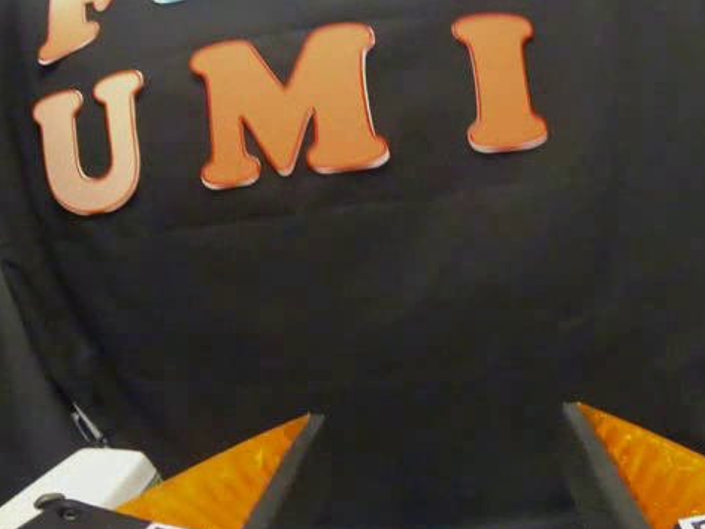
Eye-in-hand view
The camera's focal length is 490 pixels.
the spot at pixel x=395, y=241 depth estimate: 93.9 cm.
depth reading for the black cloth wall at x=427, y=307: 96.1 cm.
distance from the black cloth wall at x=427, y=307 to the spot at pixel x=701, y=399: 74.4 cm.
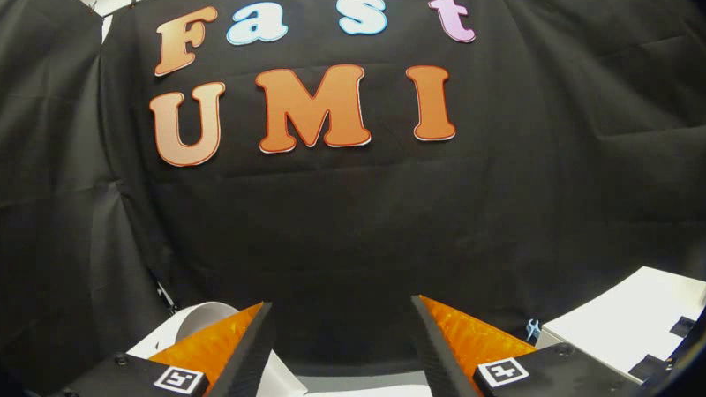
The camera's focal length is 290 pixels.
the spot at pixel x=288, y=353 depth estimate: 110.3 cm.
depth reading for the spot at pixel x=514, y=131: 100.7 cm.
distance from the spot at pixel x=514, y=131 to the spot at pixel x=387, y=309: 94.8 cm.
